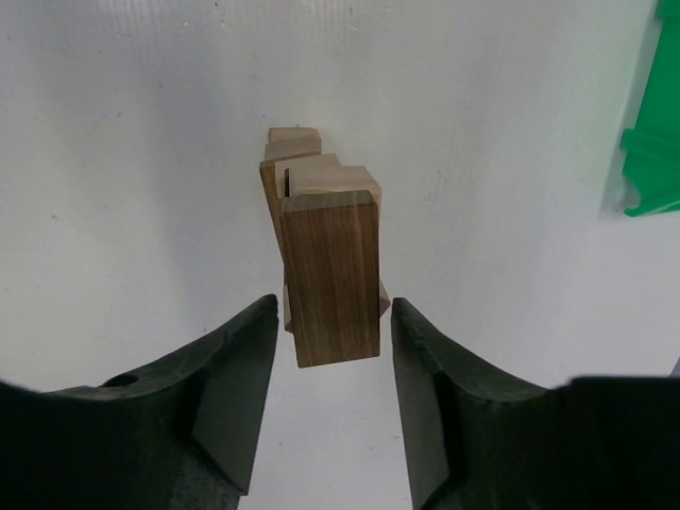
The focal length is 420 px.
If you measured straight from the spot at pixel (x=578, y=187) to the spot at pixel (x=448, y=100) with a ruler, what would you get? 139 millimetres
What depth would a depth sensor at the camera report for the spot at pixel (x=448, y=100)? 290 millimetres
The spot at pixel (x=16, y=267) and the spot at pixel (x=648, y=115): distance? 475 millimetres
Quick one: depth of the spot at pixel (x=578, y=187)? 339 millimetres
